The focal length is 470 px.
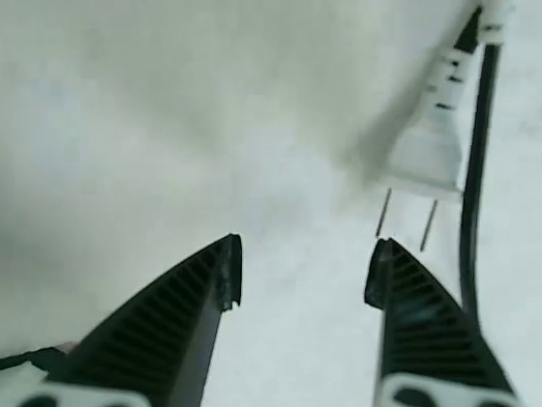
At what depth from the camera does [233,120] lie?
132mm

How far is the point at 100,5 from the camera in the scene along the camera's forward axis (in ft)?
0.388

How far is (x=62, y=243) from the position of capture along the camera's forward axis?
15.1 cm

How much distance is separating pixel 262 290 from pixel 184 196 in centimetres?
4.3

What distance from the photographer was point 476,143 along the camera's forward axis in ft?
0.438

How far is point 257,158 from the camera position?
13.8 cm

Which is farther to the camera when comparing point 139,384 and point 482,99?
point 482,99

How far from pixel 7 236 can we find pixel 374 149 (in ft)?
0.387

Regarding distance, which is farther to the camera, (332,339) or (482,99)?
(332,339)

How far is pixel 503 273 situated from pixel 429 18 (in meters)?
0.089

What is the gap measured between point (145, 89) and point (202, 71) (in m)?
0.017

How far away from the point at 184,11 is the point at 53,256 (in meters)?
0.089

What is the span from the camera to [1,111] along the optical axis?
0.429ft

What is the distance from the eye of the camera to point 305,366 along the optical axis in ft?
0.579

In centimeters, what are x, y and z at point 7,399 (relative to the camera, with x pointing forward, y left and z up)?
(7.4, 4.2, -3.1)

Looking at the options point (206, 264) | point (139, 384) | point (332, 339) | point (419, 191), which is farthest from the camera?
point (332, 339)

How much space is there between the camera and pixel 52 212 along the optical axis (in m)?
0.146

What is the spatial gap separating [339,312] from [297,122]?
0.234ft

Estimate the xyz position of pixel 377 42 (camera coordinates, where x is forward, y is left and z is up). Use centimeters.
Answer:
(12.2, -2.8, 4.2)

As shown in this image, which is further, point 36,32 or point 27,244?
point 27,244

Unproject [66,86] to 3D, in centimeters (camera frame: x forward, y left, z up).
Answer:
(12.8, 5.6, 3.2)

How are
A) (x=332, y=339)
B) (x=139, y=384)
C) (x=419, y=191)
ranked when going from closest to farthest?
(x=139, y=384) → (x=419, y=191) → (x=332, y=339)

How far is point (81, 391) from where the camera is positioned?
0.251 ft
